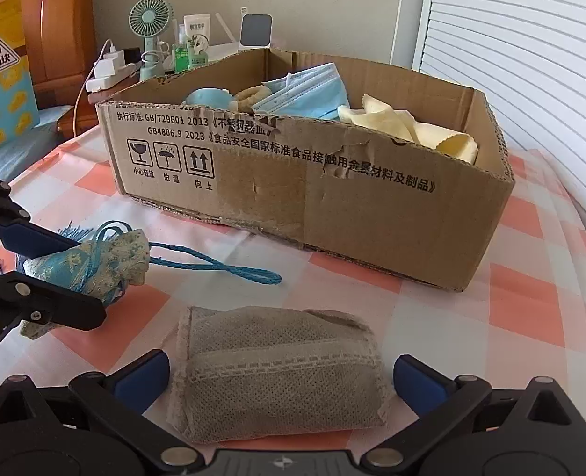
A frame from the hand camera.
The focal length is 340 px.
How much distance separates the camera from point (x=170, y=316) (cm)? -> Estimated at 16.5 centimetres.
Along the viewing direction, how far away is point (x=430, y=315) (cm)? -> Maybe 17.3 centimetres.
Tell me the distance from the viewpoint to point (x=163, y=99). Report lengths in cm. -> The depth is 25.5 centimetres.
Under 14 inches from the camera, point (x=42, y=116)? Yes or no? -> No.
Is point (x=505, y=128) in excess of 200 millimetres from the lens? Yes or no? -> Yes.
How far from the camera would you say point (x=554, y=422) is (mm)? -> Its depth is about 59 millimetres.
